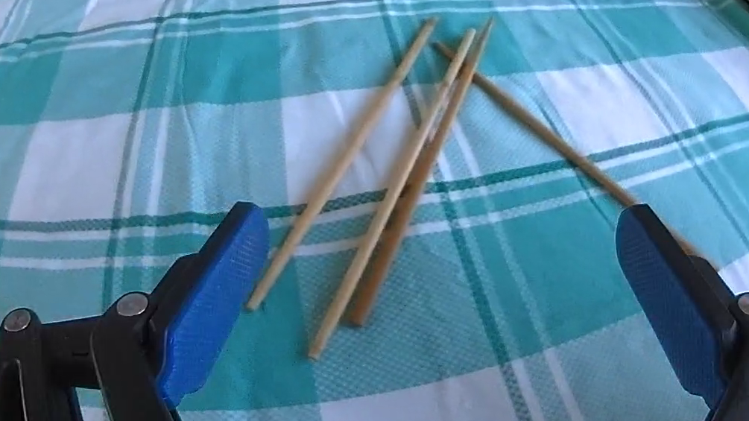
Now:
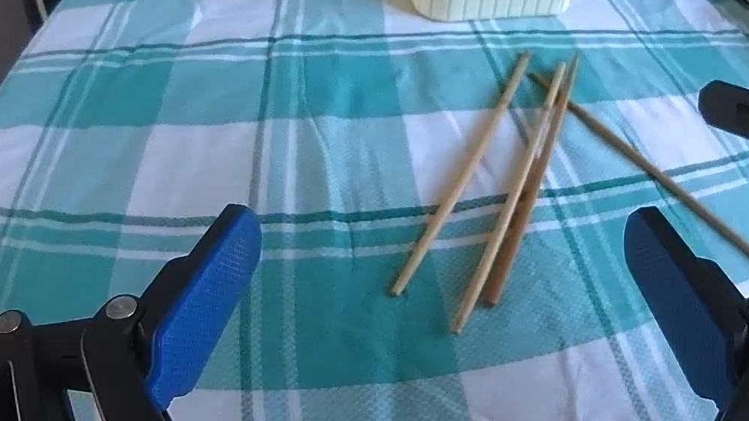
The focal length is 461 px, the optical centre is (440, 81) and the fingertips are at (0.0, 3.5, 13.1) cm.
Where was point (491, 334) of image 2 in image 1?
[357, 359]
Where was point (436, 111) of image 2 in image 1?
[319, 91]
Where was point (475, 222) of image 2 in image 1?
[349, 224]
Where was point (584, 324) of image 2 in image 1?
[471, 349]
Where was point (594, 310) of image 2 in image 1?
[485, 332]
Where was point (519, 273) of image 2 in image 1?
[395, 286]
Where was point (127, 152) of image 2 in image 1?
[14, 153]
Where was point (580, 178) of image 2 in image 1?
[481, 167]
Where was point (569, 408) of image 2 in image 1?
out of view
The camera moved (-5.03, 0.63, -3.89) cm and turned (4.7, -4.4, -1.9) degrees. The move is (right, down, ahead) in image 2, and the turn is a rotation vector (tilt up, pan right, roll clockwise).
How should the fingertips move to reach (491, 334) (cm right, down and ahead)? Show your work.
In image 1: (357, 359)
Lens distortion: too large to triangulate
Depth by eye ≈ 19.4 cm
Right of the camera ≈ 2.4 cm
Down from the camera ≈ 12.0 cm
From the fingertips = (right, down, depth) − fingertips = (2.4, 12.0, 19.4) − (0.0, 3.5, 13.1) = (2.4, 8.5, 6.3) cm
Between the fingers? no
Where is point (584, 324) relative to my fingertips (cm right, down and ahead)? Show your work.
In image 1: (471, 349)
Lens distortion: too large to triangulate
Depth by eye ≈ 19.9 cm
Right of the camera ≈ 7.2 cm
Down from the camera ≈ 12.1 cm
From the fingertips = (right, down, depth) − fingertips = (7.2, 12.1, 19.9) − (0.0, 3.5, 13.1) = (7.2, 8.6, 6.8) cm
Between the fingers? no
